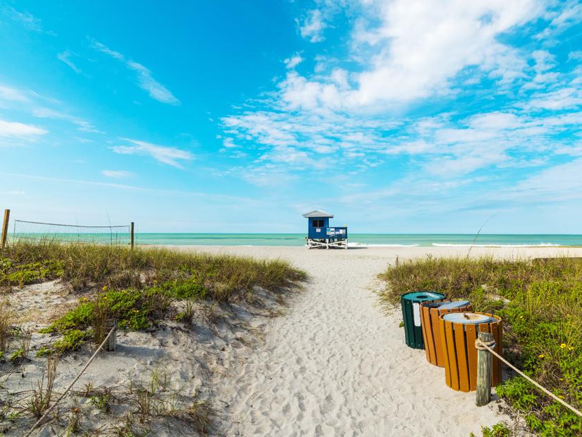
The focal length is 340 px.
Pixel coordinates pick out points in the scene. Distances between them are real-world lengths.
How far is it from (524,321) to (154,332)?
654 centimetres

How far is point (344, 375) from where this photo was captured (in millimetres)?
5566

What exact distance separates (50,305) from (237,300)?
11.8 feet

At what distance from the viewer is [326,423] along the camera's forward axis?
171 inches

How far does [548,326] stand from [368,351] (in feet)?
10.1

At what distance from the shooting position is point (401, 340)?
6.71 metres

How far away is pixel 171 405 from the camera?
441 centimetres

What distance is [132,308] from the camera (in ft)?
21.6

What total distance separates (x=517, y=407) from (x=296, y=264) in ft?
44.6

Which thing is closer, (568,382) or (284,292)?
(568,382)

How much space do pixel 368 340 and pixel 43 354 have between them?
17.5ft

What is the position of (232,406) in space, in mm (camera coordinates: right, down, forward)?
(-775, 2602, 4801)

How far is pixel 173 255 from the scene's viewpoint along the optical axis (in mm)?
11339

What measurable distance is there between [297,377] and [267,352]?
1.11 meters

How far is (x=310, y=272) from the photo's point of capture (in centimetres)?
1445

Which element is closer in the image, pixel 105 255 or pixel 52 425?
pixel 52 425

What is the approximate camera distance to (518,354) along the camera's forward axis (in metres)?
5.05

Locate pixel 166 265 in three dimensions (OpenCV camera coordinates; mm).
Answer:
(-3367, 1317, 9802)

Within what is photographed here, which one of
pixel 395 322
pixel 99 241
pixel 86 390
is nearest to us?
pixel 86 390

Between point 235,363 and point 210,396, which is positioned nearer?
point 210,396

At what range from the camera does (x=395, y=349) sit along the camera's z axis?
6335 millimetres

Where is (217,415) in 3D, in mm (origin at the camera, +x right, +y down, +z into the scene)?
(-921, 2573, 4551)

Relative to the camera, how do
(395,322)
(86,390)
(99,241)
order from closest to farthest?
(86,390) → (395,322) → (99,241)
